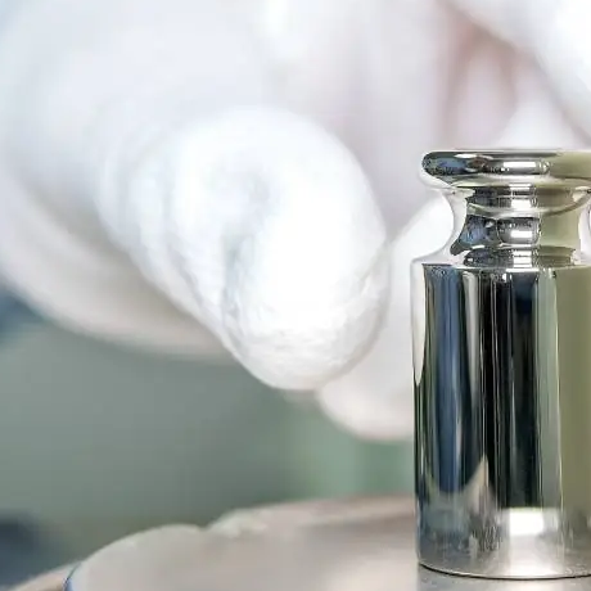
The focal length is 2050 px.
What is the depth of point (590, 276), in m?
0.30
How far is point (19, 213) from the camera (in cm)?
42.2
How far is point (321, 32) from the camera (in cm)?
41.5
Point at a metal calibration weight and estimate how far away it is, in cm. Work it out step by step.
Position in the image: (527, 375)
Endpoints: (517, 150), (532, 576)
Apparent span = √((532 − 517)² + (576 − 150)²) = 426 px
Physical span ≈ 6.1 cm
Depth = focal length × physical span ÷ apparent span = 2050 × 6.1 ÷ 426 = 29.4 cm
